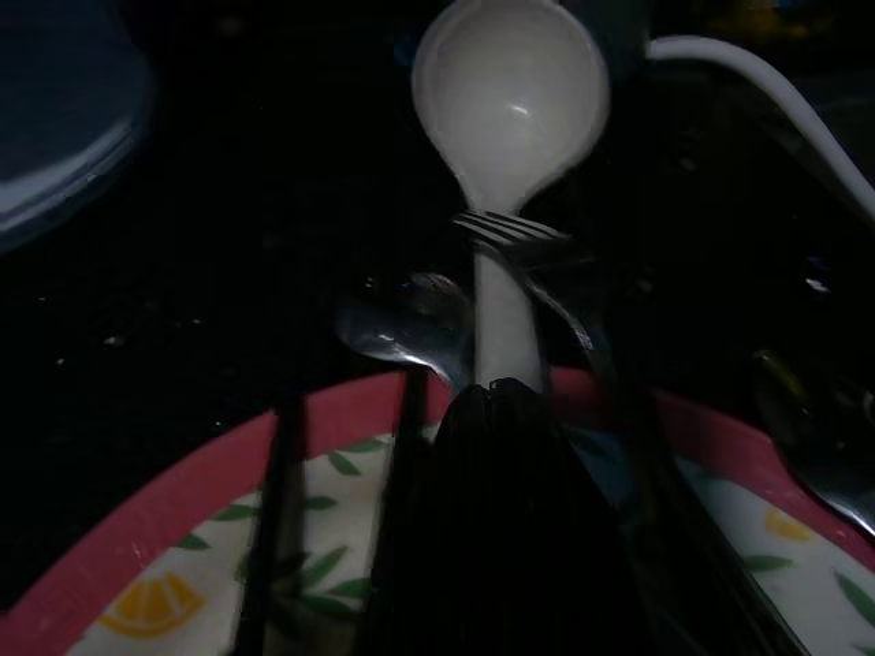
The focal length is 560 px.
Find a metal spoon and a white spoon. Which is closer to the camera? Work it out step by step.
Metal spoon: pixel (420, 328), depth ≈ 14.3 cm
White spoon: pixel (512, 101), depth ≈ 19.2 cm
Compare the depths: 14.3 < 19.2
Closer to the camera: metal spoon
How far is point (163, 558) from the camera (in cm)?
12.2
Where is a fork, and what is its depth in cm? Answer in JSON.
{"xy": [557, 269], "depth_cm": 13.9}
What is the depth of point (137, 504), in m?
0.127
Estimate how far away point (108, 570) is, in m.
0.120
